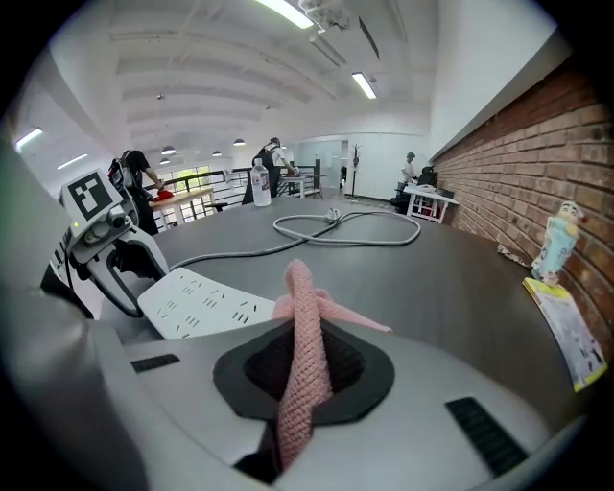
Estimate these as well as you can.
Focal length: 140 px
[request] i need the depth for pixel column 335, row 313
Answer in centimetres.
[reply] About 11.4 cm.
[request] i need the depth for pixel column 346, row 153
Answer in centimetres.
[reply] About 456.2 cm.
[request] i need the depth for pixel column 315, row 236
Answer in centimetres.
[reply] About 33.0 cm.
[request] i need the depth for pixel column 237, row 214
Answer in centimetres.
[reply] About 52.0 cm.
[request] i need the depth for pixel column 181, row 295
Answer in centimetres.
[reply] About 12.9 cm.
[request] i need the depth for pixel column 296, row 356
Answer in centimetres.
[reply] About 6.8 cm.
